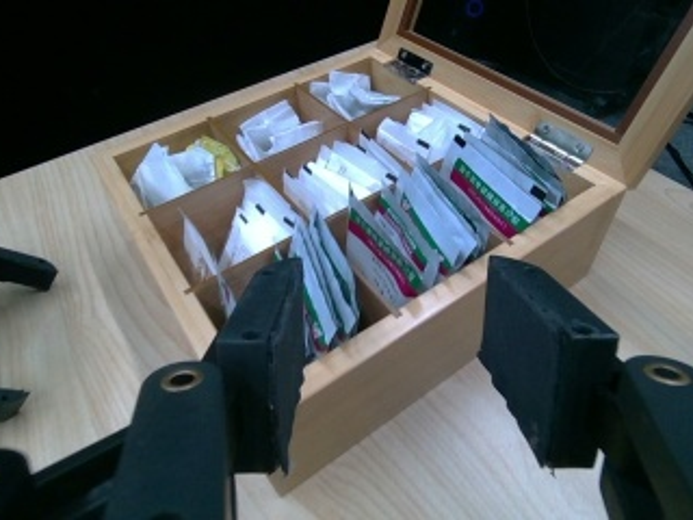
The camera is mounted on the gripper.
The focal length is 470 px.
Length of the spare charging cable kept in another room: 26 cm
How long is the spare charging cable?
26 cm
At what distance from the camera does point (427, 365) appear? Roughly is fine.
0.23m from the camera.
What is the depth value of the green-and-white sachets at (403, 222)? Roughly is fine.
About 0.23m from the camera.
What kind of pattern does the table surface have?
Light wood grain
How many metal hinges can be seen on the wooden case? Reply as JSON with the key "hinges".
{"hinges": 2}
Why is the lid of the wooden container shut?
The lid isn't shut; it is standing open.
